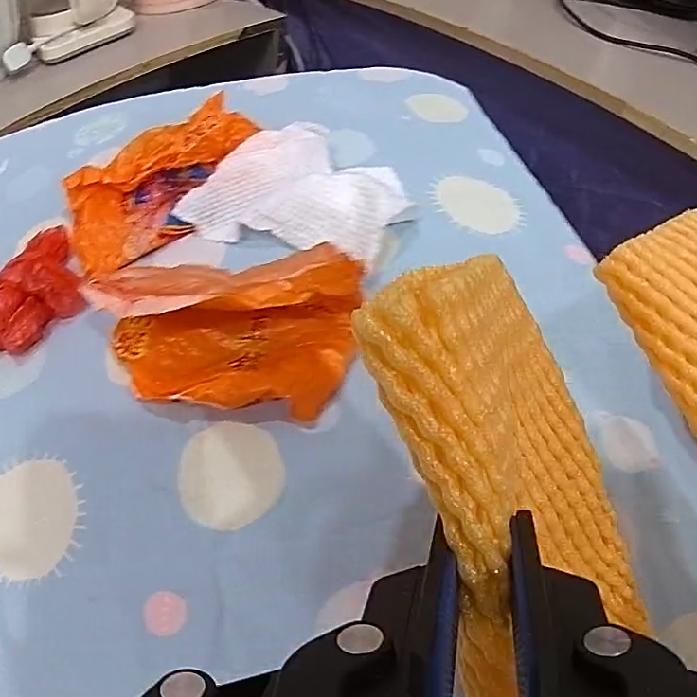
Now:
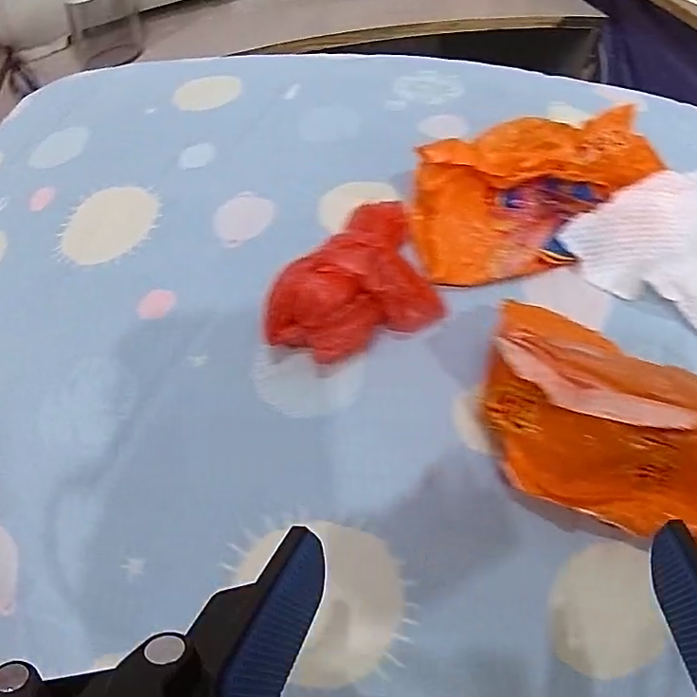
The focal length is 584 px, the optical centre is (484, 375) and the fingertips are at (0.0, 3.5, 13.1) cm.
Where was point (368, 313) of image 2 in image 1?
[35, 309]
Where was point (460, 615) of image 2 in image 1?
[117, 502]
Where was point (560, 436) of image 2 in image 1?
[165, 352]
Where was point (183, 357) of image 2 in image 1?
out of view
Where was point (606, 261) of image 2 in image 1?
[219, 220]
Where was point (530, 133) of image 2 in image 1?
[152, 140]
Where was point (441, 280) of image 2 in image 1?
[91, 272]
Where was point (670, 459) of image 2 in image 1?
[261, 348]
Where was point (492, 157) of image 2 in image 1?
[123, 170]
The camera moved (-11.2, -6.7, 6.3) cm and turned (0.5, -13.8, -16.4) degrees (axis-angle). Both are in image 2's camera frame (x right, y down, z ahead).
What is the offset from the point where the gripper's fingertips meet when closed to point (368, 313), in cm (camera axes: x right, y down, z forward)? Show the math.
Match in image 1: (35, 309)
Lens distortion: too large to triangulate
Depth by eye ≈ 23.2 cm
Right of the camera = (x - centre x) × depth / focal length = (368 - 484) × 23.2 / 584 = -4.6 cm
Down from the camera = (y - centre y) × depth / focal length = (313 - 375) × 23.2 / 584 = -2.5 cm
From the fingertips = (right, down, depth) - fingertips = (-4.6, -2.5, 23.2) - (0.0, 3.5, 13.1) = (-4.6, -6.0, 10.1) cm
Is that point where the fingertips would close? no
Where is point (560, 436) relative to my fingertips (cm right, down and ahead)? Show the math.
Match in image 1: (165, 352)
Lens distortion: too large to triangulate
Depth by eye ≈ 22.1 cm
Right of the camera = (x - centre x) × depth / focal length = (560 - 484) × 22.1 / 584 = 2.9 cm
Down from the camera = (y - centre y) × depth / focal length = (436 - 375) × 22.1 / 584 = 2.3 cm
From the fingertips = (right, down, depth) - fingertips = (2.9, 2.3, 22.1) - (0.0, 3.5, 13.1) = (2.9, -1.2, 9.0) cm
Is that point where the fingertips would close? no
